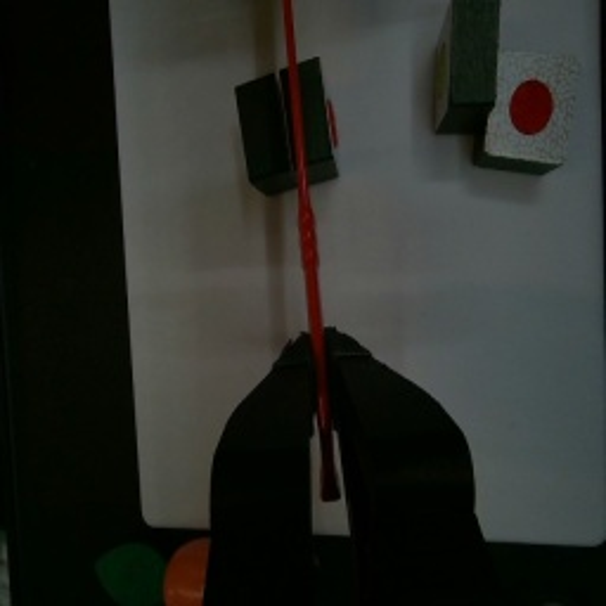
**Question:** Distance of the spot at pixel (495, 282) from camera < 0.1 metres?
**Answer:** No.

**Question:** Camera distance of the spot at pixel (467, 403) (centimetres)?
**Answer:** Roughly 18.8 centimetres.

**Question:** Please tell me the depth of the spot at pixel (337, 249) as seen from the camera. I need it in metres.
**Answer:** Roughly 0.194 metres.

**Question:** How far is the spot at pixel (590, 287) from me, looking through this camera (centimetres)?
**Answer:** Roughly 17.6 centimetres.

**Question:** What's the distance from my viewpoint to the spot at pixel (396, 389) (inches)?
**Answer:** Roughly 3.7 inches.

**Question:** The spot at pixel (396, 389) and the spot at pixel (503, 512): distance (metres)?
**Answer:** Roughly 0.138 metres.

